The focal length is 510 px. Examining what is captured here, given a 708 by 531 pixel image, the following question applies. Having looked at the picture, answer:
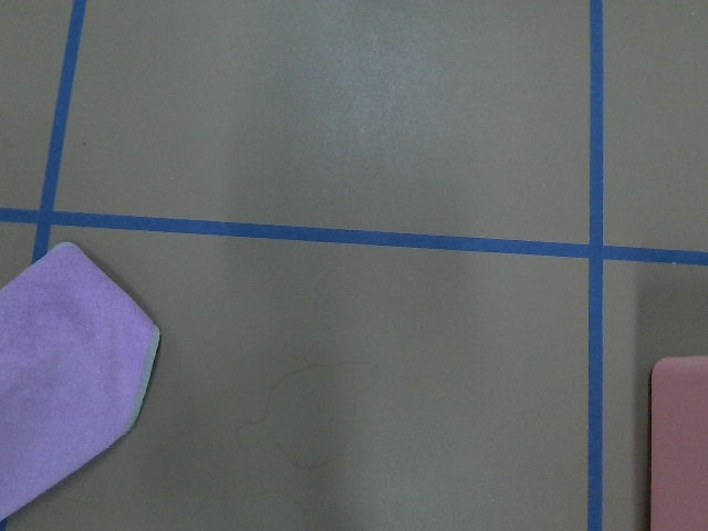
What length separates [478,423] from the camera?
356 mm

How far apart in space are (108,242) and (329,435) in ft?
0.686

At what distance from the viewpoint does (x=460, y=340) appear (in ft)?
1.193

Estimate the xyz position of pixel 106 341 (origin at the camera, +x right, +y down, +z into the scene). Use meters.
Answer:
(-0.167, 0.052, 0.344)

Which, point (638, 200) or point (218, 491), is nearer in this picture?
point (218, 491)

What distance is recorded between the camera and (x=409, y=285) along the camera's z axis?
36.8 centimetres

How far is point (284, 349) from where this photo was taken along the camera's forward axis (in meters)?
0.362

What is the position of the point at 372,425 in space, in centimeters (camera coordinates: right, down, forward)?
(1.2, 11.2, 35.6)

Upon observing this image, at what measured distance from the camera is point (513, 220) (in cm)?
37.5

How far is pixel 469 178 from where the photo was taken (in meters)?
0.379

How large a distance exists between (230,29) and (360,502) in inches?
14.15

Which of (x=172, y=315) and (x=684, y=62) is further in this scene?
(x=684, y=62)

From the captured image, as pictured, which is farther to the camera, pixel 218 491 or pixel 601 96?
pixel 601 96

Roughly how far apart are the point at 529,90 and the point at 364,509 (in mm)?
327

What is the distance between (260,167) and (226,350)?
0.135 meters

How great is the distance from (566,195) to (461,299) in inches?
4.36

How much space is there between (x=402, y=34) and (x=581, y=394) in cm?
29.6

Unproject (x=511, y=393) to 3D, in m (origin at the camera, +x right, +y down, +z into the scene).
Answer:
(0.110, 0.091, 0.359)

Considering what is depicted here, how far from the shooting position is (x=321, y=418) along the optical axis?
1.168 ft

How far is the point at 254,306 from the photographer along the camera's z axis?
0.365 m

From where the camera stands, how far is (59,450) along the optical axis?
0.331m
